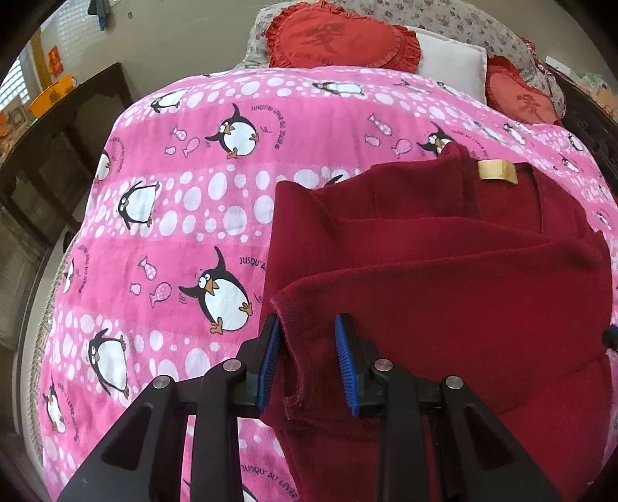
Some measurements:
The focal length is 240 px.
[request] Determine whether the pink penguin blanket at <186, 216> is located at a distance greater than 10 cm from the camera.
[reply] Yep
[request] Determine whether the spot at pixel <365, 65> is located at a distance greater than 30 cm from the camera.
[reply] Yep
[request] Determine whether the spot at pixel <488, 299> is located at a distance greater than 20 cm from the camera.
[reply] Nope
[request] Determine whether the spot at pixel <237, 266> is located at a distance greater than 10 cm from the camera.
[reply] Yep
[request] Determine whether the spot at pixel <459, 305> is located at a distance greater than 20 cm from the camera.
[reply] Nope
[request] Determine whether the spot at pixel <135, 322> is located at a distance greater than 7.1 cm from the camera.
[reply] Yep
